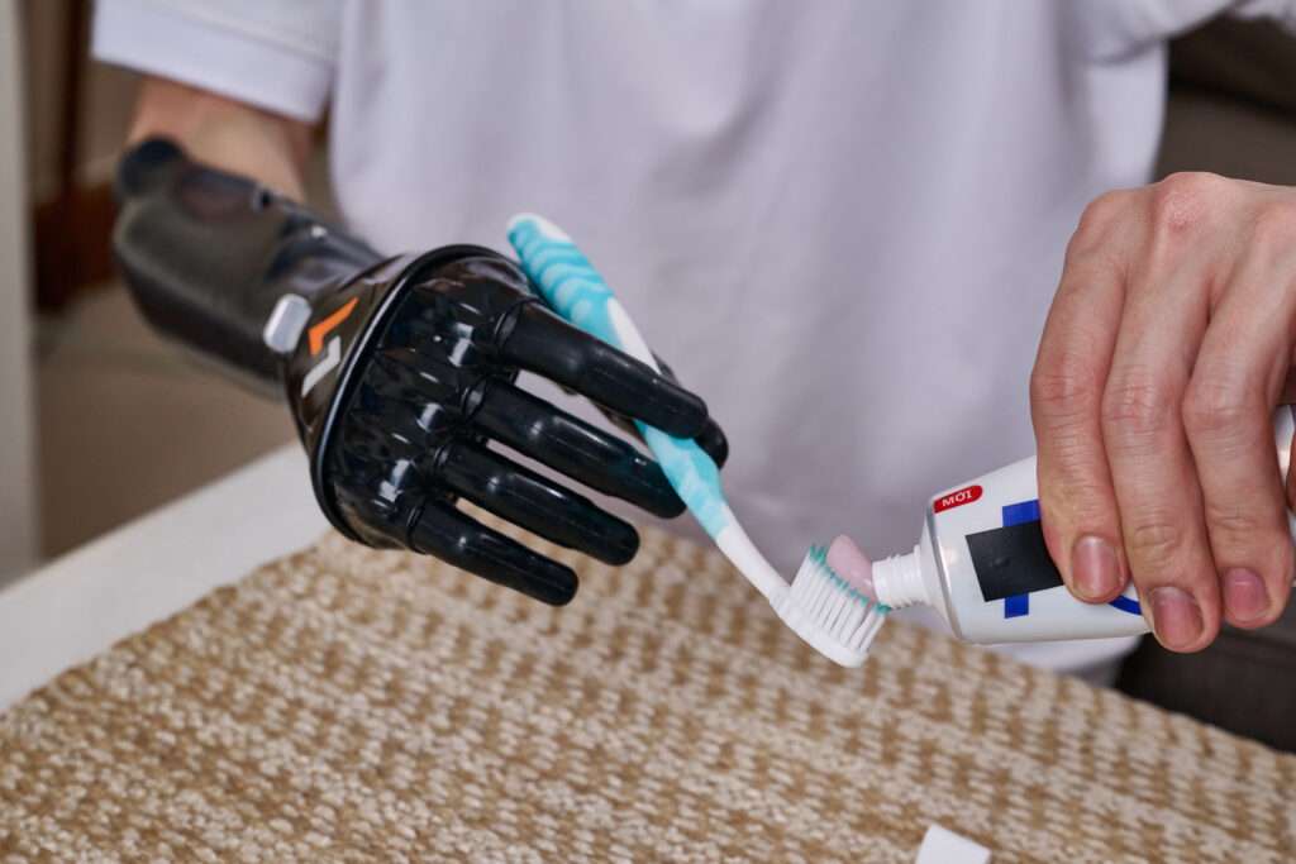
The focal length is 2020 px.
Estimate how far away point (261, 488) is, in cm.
77.3
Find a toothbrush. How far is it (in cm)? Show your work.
Location: (691, 467)
Edge pixels: (517, 218), (858, 664)
Size in the image = √((858 - 517)² + (664 - 218)²) = 561 px
True size ≈ 16.9 cm
Distance from the camera = focal length · true size / size in the image = 2020 · 16.9 / 561 = 60.9 cm
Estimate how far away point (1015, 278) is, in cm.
82.4
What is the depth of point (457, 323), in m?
0.621
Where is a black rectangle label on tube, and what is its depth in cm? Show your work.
Location: (1013, 561)
Edge pixels: (968, 550), (1061, 574)
Size in the image = √((1061 - 968)² + (574 - 550)²) = 96 px
True size ≈ 2.6 cm
Distance from the camera = focal length · true size / size in the image = 2020 · 2.6 / 96 = 54.7 cm
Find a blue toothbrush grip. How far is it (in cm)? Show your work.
Location: (619, 333)
Edge pixels: (527, 216), (723, 525)
Size in the image = √((723 - 527)² + (525 - 216)²) = 366 px
True size ≈ 11.5 cm
Distance from the camera = focal length · true size / size in the image = 2020 · 11.5 / 366 = 63.5 cm
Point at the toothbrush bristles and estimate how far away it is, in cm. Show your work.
Location: (830, 610)
Edge pixels: (799, 569), (866, 655)
Size in the image = √((866 - 799)² + (655 - 569)²) = 109 px
True size ≈ 3.2 cm
Distance from the camera = focal length · true size / size in the image = 2020 · 3.2 / 109 = 59.3 cm
